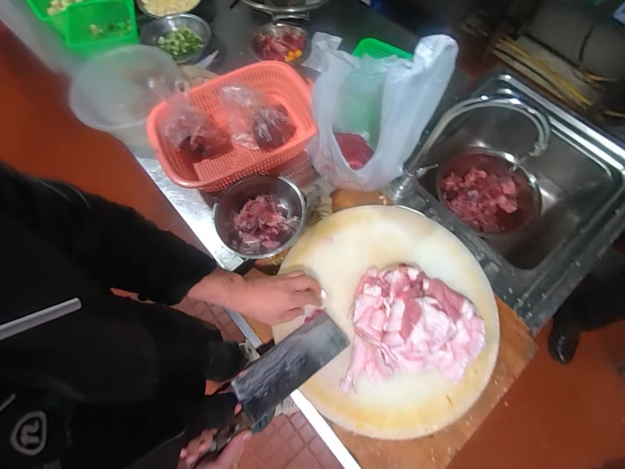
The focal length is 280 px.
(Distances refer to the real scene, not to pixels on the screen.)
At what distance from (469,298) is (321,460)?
112.7 centimetres

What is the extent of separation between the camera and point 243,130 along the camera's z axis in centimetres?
68.0

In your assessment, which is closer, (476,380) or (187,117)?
(476,380)

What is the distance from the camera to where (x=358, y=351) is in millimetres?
514

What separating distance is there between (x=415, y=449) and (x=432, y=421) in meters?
0.068

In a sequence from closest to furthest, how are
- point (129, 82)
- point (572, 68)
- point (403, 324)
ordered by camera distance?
1. point (403, 324)
2. point (129, 82)
3. point (572, 68)

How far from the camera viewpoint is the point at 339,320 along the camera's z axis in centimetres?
53.1

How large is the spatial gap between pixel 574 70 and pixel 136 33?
260.2 centimetres

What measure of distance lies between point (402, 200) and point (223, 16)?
843mm

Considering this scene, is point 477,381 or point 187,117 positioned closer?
point 477,381

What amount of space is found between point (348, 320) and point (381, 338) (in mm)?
69

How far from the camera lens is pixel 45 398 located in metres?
0.234

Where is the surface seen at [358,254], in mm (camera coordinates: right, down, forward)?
(94, 41, 581)

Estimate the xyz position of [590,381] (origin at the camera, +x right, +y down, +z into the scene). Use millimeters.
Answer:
(1263, 667, 1288)

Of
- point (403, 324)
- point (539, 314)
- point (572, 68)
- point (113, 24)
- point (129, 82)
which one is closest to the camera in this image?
point (403, 324)

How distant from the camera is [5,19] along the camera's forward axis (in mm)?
1579

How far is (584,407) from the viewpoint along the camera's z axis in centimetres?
127.3

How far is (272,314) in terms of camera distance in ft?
1.533

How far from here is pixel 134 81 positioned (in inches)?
27.76

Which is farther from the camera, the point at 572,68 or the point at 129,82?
the point at 572,68

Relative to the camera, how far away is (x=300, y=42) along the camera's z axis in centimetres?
77.5

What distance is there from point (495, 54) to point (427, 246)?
209.8cm

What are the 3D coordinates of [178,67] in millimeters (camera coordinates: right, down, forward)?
(-339, -422, 716)
